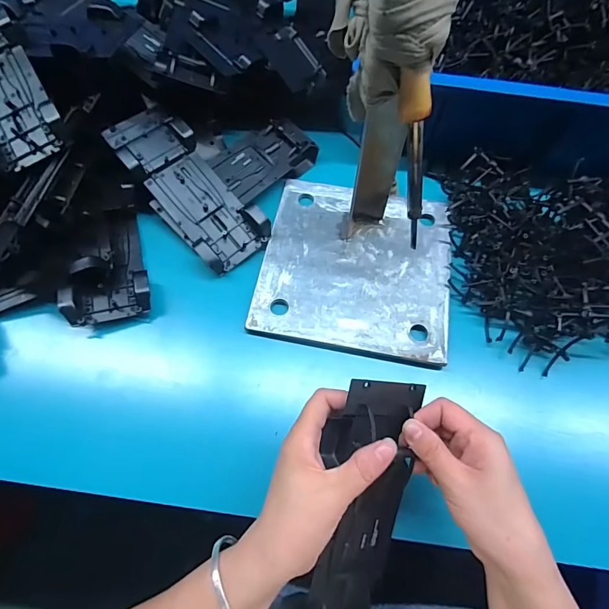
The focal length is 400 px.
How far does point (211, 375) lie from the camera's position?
374 mm

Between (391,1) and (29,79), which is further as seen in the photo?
(29,79)

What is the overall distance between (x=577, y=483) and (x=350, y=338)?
244mm

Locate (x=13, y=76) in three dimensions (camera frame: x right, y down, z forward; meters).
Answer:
(-0.280, -0.219, 0.385)

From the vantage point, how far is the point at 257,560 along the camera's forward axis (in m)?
0.232

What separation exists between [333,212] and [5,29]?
1.190 ft

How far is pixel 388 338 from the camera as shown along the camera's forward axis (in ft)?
1.255

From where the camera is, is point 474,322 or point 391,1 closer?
point 391,1

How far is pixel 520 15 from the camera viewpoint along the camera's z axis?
0.444 m

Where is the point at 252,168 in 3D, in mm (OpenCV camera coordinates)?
(-59, -153, 453)

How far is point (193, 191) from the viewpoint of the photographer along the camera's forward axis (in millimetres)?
427

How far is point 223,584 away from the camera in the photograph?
0.237m

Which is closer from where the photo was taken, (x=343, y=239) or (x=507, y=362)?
(x=507, y=362)

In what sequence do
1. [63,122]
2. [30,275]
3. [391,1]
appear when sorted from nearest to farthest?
1. [391,1]
2. [63,122]
3. [30,275]

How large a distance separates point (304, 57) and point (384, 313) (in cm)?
31.6

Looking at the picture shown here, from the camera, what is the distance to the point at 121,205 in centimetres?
42.9

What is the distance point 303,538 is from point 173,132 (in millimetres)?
401

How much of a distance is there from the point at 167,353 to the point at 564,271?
39.3 cm

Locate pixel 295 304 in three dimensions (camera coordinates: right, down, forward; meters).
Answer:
(-0.009, 0.000, 0.398)

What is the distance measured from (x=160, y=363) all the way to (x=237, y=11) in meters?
0.445

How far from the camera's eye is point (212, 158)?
1.475 feet

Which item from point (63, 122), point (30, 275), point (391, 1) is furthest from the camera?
point (30, 275)

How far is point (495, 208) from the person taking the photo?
416mm
